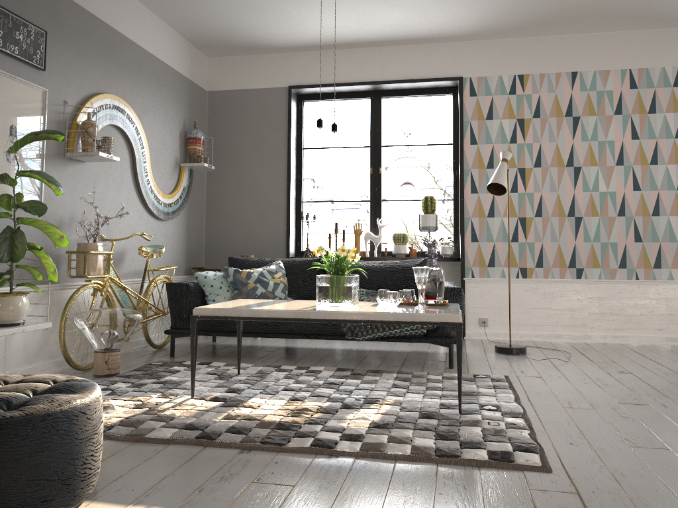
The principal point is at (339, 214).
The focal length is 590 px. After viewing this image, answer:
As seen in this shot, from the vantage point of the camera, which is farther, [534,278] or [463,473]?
[534,278]

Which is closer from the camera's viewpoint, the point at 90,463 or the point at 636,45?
the point at 90,463

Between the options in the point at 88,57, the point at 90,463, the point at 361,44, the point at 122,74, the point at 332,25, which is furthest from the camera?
the point at 361,44

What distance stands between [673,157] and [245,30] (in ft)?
14.0

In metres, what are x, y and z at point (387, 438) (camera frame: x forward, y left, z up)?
(2.48, -0.20, -0.95)

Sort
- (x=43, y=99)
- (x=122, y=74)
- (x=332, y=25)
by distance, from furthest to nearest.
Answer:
(x=332, y=25), (x=122, y=74), (x=43, y=99)

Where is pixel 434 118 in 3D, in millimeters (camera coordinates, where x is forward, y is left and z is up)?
(36998, -6001, 6065)

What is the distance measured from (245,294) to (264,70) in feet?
9.15

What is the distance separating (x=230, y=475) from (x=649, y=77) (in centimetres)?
535

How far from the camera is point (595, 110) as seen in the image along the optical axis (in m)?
5.68

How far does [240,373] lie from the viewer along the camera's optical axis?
12.7 feet

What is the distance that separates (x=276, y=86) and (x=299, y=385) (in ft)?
12.2

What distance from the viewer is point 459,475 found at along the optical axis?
6.98 ft

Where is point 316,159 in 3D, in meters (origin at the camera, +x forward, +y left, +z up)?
(38.28, 1.49, 3.55)

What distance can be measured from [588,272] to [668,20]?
2448 mm

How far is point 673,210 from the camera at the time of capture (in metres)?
5.48

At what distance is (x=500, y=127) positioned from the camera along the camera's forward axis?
19.2 ft

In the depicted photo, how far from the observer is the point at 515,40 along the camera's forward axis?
19.3ft

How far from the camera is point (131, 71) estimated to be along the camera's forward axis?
4.97m

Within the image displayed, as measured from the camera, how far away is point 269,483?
2.04m

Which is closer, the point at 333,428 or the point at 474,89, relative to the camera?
the point at 333,428

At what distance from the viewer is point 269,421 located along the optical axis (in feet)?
8.90

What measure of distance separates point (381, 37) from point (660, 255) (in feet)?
11.1
